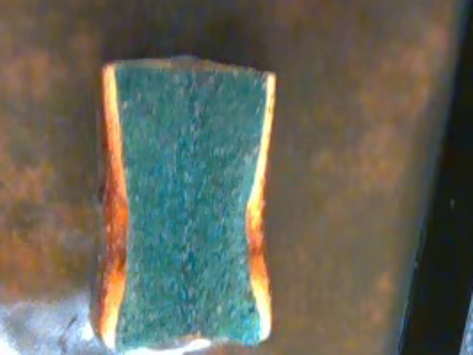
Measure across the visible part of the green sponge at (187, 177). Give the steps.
Actual span ≈ 8.9 cm
Opposite edges: (186, 349), (188, 60)
Span in the image = √((188 − 186)² + (349 − 60)²) = 289 px
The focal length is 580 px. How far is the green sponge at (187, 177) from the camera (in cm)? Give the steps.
Depth = focal length × actual span ÷ span in the image = 580 × 8.9 ÷ 289 = 17.9 cm
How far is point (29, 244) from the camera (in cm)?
19.1
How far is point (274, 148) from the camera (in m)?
0.208
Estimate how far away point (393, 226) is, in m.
0.222
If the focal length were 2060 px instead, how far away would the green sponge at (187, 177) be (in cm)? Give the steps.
Depth = focal length × actual span ÷ span in the image = 2060 × 8.9 ÷ 289 = 63.4 cm
